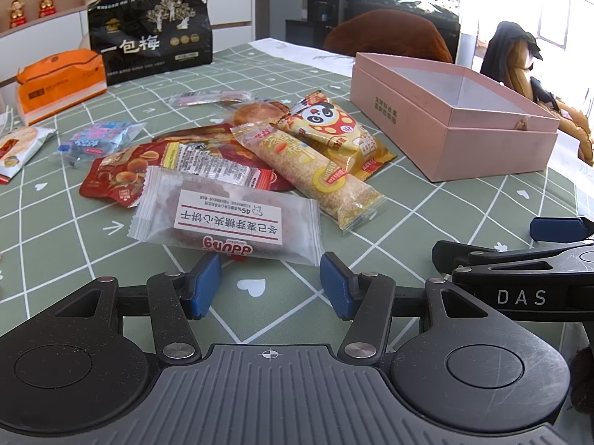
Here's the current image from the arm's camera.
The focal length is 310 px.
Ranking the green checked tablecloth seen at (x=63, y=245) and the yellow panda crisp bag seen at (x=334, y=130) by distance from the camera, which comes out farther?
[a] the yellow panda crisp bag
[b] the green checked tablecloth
a
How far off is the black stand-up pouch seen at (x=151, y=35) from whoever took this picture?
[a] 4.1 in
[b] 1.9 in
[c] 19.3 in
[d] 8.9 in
c
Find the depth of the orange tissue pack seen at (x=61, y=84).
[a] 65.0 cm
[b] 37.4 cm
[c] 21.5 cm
b
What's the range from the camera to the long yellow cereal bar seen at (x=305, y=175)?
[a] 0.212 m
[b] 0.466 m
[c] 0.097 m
a
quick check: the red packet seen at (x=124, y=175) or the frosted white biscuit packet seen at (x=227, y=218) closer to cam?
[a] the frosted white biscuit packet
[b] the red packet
a
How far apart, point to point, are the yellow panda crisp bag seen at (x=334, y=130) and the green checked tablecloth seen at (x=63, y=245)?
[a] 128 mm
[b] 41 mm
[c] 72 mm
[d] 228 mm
d
